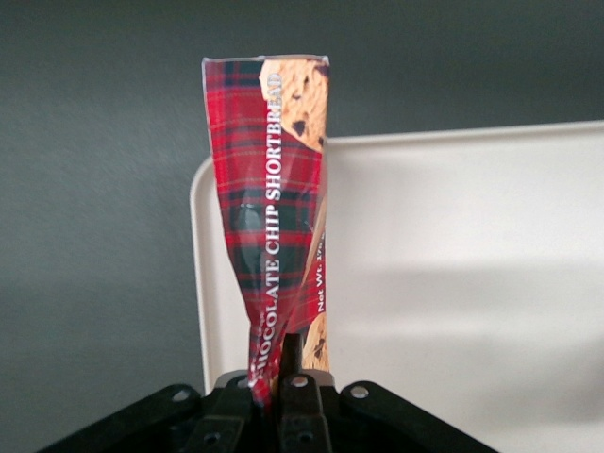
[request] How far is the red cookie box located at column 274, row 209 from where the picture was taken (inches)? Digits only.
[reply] 4.1
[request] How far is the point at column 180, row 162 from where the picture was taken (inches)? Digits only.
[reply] 9.5
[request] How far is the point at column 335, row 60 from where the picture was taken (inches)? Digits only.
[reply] 9.5
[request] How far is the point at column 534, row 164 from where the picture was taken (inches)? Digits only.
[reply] 9.6
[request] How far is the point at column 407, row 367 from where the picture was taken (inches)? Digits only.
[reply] 9.6
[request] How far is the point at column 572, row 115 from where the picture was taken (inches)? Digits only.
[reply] 9.6
